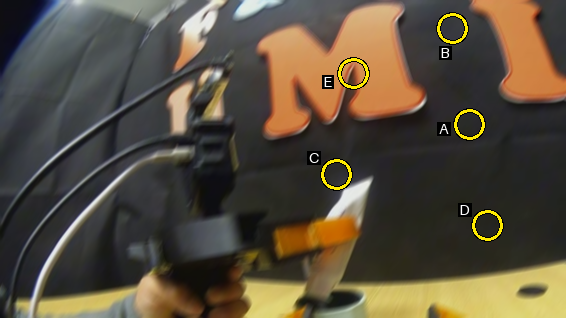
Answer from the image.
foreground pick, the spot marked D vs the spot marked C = spot marked D
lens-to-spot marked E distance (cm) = 49.2
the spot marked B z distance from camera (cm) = 38.7
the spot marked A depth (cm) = 38.3
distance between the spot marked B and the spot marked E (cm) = 22.6
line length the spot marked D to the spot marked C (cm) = 31.5
